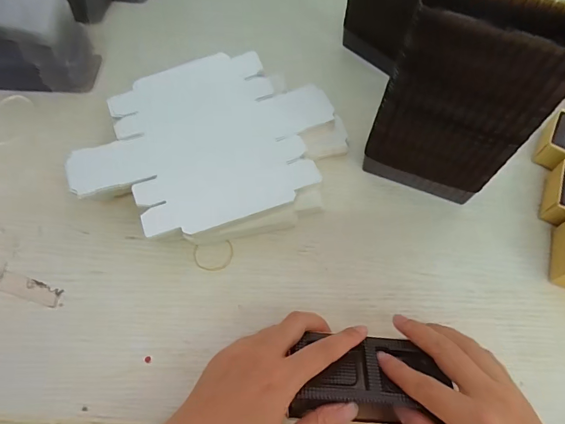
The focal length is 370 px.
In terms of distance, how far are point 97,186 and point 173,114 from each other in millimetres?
103

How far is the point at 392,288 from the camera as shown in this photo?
321 millimetres

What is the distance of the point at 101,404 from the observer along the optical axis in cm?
28.1

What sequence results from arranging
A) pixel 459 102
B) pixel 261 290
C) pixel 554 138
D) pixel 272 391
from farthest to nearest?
pixel 554 138, pixel 261 290, pixel 459 102, pixel 272 391

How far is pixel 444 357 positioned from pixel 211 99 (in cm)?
31.5

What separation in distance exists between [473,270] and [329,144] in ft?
0.603

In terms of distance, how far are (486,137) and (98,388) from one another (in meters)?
0.355

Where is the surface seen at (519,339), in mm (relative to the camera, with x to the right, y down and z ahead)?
(197, 106, 296)

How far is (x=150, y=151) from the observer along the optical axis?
35.2 cm

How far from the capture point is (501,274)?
1.074 feet

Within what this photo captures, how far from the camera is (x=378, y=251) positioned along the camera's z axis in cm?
33.7

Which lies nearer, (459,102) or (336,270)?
(459,102)

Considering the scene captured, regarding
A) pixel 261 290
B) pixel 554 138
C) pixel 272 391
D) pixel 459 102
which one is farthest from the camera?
pixel 554 138

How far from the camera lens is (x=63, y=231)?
348mm

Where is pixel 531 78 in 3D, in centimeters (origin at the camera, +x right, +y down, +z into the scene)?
(16.2, -8.7, 23.2)

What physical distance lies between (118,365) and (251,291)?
117mm

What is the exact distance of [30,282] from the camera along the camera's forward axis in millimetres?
323

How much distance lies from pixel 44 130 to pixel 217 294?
0.895 feet

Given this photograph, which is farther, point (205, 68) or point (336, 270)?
point (205, 68)

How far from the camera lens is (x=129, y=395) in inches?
11.28

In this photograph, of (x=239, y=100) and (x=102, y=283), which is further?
(x=239, y=100)

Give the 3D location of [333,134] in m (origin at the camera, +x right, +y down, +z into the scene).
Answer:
(0.054, -0.081, 0.384)

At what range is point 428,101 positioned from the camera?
27.8 cm
